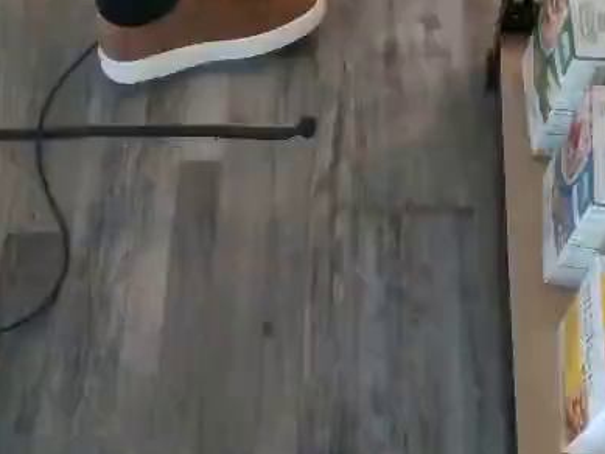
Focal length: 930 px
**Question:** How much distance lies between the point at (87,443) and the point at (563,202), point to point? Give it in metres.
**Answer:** That's roughly 0.569 m.

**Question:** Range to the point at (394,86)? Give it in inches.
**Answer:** I'd estimate 45.9 in.

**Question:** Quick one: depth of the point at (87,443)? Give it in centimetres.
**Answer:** 104.2 cm or so.

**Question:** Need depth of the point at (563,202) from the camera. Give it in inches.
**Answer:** The point at (563,202) sits about 36.1 in away.

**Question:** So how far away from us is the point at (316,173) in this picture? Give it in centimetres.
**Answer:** Its depth is about 112.5 cm.

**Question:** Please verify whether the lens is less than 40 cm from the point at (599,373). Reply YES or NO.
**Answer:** NO.

